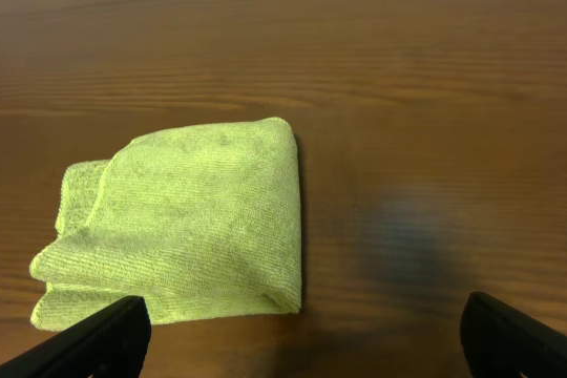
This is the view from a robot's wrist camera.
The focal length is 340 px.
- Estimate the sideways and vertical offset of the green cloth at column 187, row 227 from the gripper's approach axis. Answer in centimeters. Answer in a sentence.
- The alignment correction needed for the green cloth at column 187, row 227 in the gripper's own frame is 6.1 centimetres to the left and 2.9 centimetres down.
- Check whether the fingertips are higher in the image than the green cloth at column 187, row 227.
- No.
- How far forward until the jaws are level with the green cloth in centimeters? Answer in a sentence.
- Along the tool axis, the green cloth sits beyond the tool tip by 8.9 centimetres.
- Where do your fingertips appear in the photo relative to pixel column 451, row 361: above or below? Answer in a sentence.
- In the photo, the fingertips are above pixel column 451, row 361.
